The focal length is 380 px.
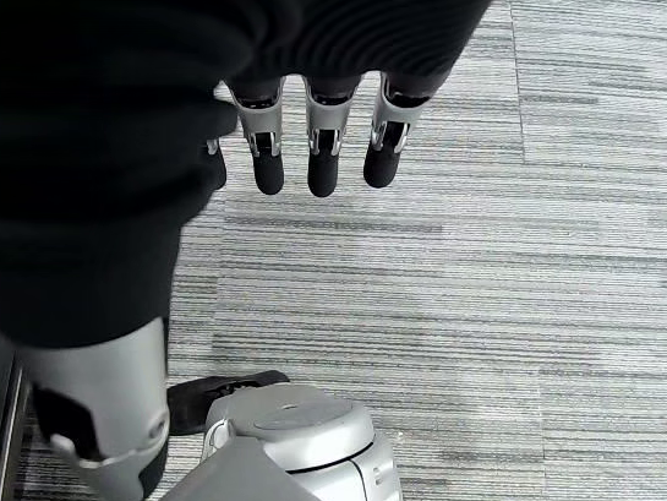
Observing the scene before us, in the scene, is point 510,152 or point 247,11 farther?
point 510,152

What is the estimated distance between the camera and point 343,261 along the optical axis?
0.558 meters

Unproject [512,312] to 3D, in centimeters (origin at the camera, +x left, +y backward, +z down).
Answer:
(-24.7, -56.7, 8.8)

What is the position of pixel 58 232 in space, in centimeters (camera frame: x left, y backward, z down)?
(4.6, -6.2, -0.3)

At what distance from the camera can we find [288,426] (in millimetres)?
216

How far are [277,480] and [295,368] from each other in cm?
35.4

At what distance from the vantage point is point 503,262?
585 millimetres

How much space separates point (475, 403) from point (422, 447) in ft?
0.303

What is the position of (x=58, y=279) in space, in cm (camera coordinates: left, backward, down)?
(5.7, -7.6, 0.6)

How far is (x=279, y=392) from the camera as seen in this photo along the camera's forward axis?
11.12 inches

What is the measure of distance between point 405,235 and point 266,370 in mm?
275

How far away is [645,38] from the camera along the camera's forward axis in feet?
2.336

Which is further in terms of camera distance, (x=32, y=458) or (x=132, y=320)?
(x=32, y=458)

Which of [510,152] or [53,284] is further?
[510,152]

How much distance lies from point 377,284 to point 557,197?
0.989 ft

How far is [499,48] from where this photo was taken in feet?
2.229

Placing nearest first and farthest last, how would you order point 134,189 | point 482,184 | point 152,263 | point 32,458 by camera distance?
point 134,189
point 152,263
point 32,458
point 482,184

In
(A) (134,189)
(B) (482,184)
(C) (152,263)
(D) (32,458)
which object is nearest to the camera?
(A) (134,189)

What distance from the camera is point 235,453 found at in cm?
18.3

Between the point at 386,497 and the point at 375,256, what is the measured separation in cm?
38.0

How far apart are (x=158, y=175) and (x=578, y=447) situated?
0.644 metres

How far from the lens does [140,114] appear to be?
58 mm

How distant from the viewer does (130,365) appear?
9.6 cm
